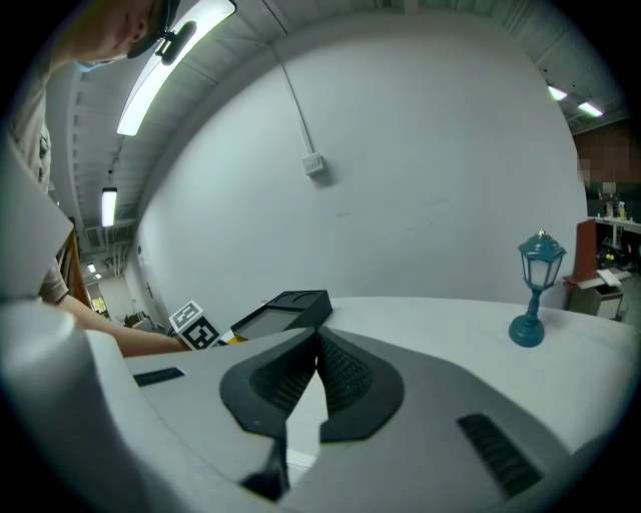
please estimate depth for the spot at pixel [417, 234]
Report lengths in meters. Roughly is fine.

Estimated at 0.60 meters.

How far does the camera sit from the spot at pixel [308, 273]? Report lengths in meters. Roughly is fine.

0.80 meters, roughly.

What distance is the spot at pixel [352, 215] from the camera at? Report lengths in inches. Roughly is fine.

About 27 inches.

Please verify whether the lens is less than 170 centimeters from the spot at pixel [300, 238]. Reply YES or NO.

YES

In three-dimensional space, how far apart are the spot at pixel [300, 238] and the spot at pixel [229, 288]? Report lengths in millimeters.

Roughly 737 millimeters.

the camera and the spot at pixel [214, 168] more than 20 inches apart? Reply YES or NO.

YES

